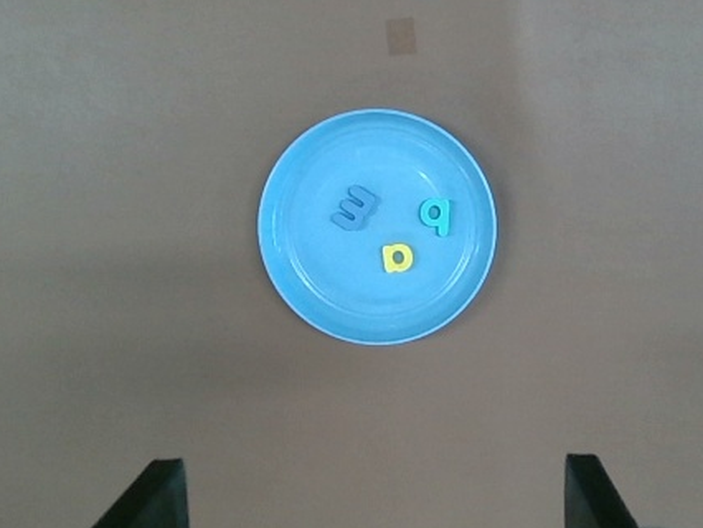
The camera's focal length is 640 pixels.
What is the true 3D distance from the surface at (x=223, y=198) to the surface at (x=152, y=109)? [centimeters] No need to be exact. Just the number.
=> 10
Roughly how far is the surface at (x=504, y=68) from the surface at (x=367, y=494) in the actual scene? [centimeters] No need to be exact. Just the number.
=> 40
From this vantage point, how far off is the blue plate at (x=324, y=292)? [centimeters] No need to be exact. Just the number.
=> 56
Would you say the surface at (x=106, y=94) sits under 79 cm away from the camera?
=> Yep.
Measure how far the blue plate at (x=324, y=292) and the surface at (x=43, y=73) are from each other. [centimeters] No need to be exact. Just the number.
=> 30
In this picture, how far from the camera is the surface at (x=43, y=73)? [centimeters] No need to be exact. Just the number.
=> 56
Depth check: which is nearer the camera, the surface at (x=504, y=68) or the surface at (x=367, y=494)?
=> surface at (x=504, y=68)
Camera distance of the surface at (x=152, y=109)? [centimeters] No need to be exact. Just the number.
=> 56
